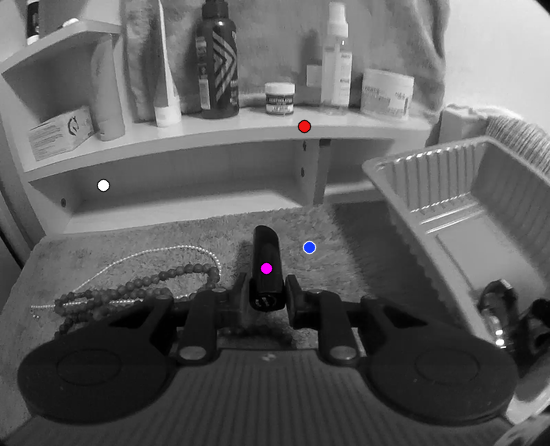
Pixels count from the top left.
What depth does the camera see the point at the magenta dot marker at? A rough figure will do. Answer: Approximately 15 cm.
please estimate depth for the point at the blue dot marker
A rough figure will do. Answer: 22 cm.
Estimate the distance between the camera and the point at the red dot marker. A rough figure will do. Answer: It's 21 cm away.
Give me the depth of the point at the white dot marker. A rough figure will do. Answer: Somewhere near 30 cm.
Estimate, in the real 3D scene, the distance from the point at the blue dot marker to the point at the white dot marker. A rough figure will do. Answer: Around 28 cm.
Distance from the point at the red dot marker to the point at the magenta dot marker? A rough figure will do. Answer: The distance is about 13 cm.
